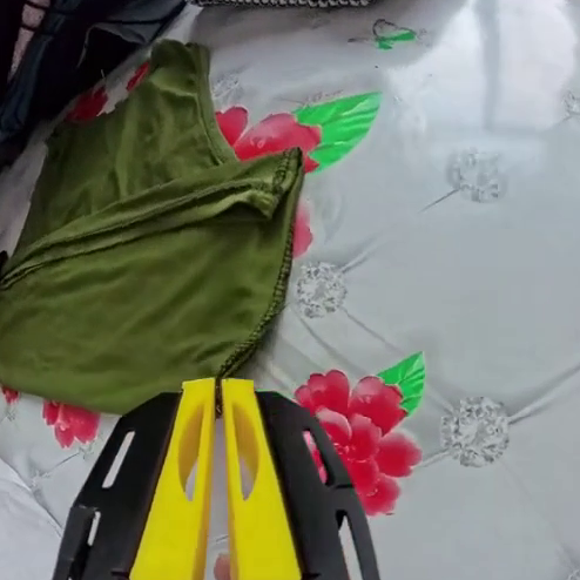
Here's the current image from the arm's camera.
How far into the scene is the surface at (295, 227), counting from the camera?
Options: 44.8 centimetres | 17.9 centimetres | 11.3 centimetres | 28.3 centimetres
28.3 centimetres
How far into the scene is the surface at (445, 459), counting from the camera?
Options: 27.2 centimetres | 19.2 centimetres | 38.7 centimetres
19.2 centimetres
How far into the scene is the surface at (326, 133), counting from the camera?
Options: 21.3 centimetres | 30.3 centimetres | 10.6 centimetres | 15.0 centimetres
30.3 centimetres
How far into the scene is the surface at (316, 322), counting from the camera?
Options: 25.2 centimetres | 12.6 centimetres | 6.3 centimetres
25.2 centimetres
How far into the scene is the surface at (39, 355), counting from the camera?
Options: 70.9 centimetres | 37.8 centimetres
37.8 centimetres
